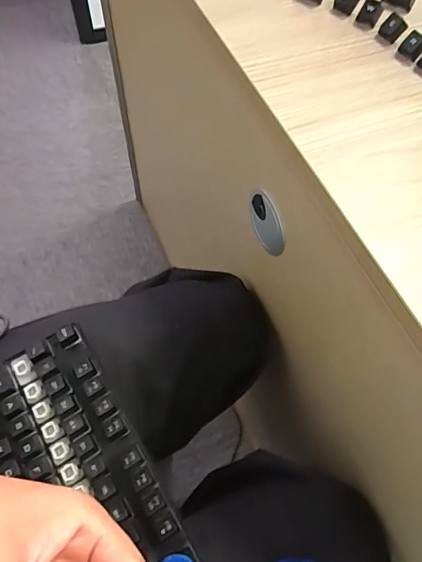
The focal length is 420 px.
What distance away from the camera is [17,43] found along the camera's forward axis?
4.526ft

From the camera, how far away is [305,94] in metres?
0.306

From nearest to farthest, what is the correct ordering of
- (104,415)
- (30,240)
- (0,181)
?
(104,415), (30,240), (0,181)

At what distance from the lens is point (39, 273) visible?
1075mm

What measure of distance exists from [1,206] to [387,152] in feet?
3.738

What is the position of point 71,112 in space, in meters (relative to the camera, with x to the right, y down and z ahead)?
(-0.415, -0.505, 1.276)

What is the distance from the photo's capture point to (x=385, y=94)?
31.2 centimetres

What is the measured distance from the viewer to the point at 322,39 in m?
0.342

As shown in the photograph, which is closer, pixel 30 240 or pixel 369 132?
pixel 369 132

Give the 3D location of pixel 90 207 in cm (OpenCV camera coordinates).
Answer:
(-32.8, -20.2, 117.0)

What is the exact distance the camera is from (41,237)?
111.8cm

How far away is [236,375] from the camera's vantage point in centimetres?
45.9

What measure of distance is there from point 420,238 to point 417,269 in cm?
2.3

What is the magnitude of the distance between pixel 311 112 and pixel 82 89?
127.3 cm

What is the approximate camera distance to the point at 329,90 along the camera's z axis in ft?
1.008

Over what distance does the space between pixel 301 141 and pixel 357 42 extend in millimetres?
134

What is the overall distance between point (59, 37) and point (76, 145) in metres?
0.518

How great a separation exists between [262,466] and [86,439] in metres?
0.186

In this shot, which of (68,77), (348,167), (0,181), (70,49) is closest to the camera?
(348,167)

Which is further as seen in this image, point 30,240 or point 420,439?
point 30,240

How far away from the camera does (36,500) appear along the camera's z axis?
21.0 centimetres

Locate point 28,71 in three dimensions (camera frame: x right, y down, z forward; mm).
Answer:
(-581, -671, 1373)

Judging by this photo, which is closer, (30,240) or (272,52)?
(272,52)
